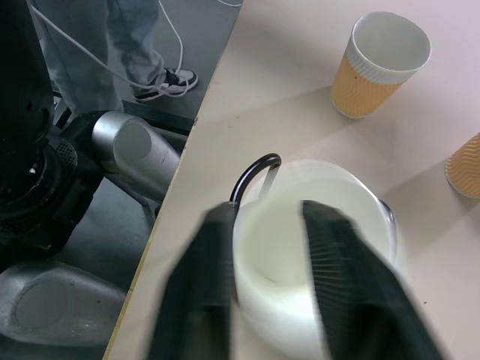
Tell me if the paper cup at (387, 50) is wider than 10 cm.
no
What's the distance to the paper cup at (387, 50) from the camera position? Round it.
29 cm
